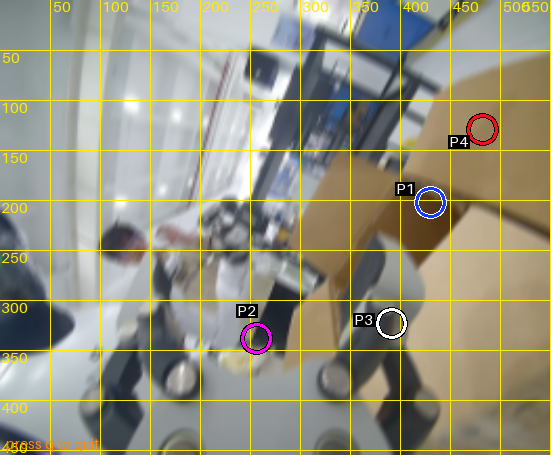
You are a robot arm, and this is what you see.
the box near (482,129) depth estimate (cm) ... 17.0
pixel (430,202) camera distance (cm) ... 37.9
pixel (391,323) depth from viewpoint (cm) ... 7.1
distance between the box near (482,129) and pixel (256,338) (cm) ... 97.2
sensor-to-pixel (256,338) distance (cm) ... 91.6
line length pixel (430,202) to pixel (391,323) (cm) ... 41.6
